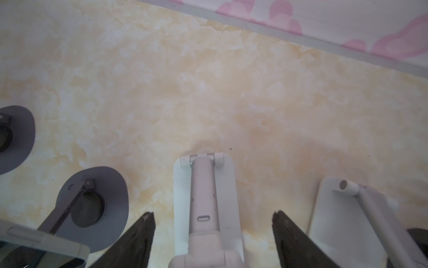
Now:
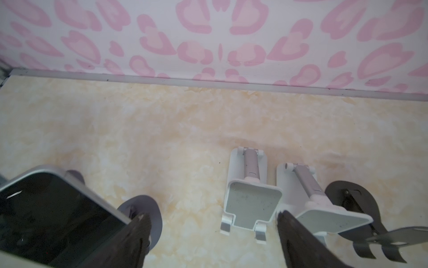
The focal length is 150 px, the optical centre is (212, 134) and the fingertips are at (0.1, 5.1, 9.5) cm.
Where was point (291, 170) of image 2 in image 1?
[353, 194]
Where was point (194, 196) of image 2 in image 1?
[181, 189]
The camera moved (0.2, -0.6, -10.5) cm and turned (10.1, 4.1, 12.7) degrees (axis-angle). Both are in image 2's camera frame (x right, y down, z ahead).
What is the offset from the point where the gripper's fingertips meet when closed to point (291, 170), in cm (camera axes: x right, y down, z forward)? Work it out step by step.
Same point in image 1: (353, 194)
Lens distortion: small
With the camera's turn undone = (353, 194) rotated by (-10.1, -4.1, -12.7) degrees = (355, 189)
Shift in x = 355 - 291 = 64 px
Pixels from centre = 355 - 212 = 143 px
Depth = (focal length × move right - pixels from centre × move ahead) / shift = (150 × 0.2 - 143 × (-10.5)) / 64 = (30 - (-1501.5)) / 64 = 1531.5 / 64 = 23.9 cm
Right of the camera ≈ 12.7 cm
Down from the camera ≈ 5.3 cm
From the fingertips = (right, down, depth) - fingertips = (12.7, 5.3, 23.9) - (0.1, 5.1, 9.5) = (12.6, 0.2, 14.4) cm
Would the fingertips close on that exact spot? no
